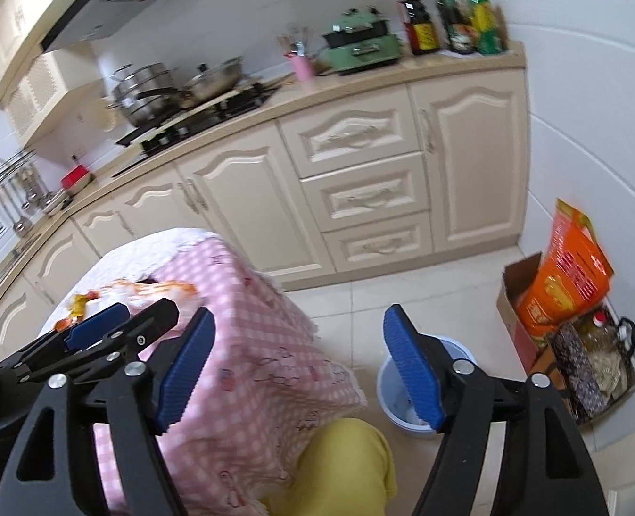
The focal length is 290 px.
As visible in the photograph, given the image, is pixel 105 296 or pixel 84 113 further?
pixel 84 113

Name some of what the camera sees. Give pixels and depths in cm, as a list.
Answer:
- bin (397, 392): 73.7 cm
- cardboard box (519, 303): 80.2 cm

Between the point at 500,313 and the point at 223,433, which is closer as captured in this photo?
the point at 223,433

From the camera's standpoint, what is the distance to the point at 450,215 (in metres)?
0.978

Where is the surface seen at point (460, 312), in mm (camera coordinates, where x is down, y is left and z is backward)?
(208, -530, -975)

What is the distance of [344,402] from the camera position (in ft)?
1.596

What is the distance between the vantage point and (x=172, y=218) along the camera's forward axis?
106.4 centimetres

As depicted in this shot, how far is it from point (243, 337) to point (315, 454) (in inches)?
8.03

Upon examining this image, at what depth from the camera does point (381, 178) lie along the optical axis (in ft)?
2.946

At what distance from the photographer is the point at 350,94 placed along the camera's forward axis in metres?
0.719

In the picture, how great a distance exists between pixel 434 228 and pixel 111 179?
1.350 m

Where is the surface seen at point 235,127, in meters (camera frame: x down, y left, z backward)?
(-0.397, 0.250, -0.802)

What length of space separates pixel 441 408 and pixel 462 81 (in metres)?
0.888

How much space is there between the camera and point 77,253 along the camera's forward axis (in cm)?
111.7

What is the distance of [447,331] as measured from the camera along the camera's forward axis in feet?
3.086

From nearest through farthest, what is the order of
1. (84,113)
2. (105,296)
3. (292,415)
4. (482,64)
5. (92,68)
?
(105,296), (292,415), (482,64), (92,68), (84,113)

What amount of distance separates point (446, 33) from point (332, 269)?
3.365 feet

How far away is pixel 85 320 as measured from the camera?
15.7 centimetres
